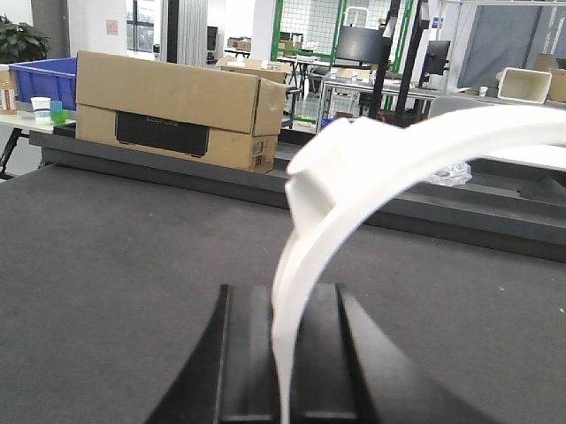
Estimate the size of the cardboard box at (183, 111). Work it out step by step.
True size ≈ 49.7 cm
Endpoints: (77, 93), (279, 128)
Apparent size = √((279 - 77)² + (128 - 93)²) = 205 px
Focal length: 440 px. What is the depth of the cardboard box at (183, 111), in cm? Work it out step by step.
Depth = focal length · true size / apparent size = 440 · 49.7 / 205 = 106.7 cm
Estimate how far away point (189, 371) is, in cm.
8.0
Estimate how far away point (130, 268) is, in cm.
72.0
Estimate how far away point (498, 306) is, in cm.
73.6
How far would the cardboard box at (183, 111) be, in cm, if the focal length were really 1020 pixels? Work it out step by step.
Depth = focal length · true size / apparent size = 1020 · 49.7 / 205 = 247.3 cm
